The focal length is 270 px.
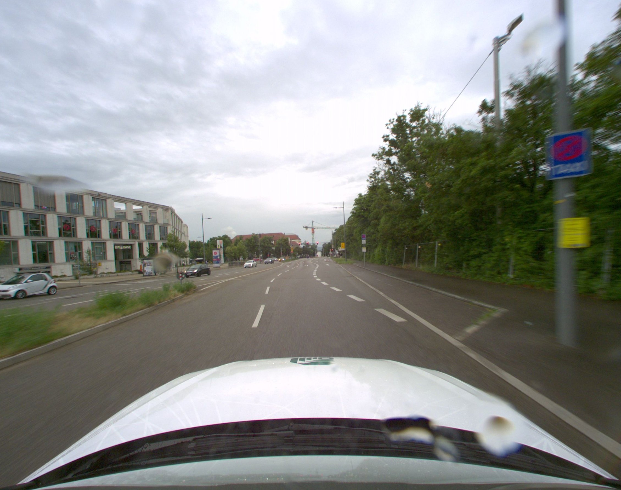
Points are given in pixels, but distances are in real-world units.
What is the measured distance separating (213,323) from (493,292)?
8.42 meters

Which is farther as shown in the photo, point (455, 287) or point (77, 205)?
point (77, 205)

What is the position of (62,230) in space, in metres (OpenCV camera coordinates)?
(-39.82, -2.29, 42.49)

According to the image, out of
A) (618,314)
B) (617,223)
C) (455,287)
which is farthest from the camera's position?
(455,287)

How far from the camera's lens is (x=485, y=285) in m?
9.93

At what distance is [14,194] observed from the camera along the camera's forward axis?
36960 millimetres

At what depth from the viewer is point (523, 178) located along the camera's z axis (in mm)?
11061

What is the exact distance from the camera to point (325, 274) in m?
22.0

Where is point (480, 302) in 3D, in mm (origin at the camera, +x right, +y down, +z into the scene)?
(4591, 1530, 7136)

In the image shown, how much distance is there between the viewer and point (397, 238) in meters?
24.7

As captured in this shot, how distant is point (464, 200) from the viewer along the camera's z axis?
13.6 metres

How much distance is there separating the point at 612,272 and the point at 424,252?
15.5m

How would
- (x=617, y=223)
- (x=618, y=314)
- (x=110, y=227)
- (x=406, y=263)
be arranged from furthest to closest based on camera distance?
(x=110, y=227), (x=406, y=263), (x=617, y=223), (x=618, y=314)

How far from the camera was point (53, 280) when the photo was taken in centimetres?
1840

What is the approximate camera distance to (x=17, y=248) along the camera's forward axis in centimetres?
3671

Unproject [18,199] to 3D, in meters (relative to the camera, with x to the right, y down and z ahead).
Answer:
(-40.88, -6.25, 37.26)

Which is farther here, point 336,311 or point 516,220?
point 516,220

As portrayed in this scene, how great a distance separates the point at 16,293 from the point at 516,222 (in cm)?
2694

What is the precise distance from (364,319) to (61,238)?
54.1m

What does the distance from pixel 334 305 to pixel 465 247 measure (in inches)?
353

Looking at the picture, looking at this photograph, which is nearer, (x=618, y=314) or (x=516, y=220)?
(x=618, y=314)

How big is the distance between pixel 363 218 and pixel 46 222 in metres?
49.3

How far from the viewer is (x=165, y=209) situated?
6498 centimetres
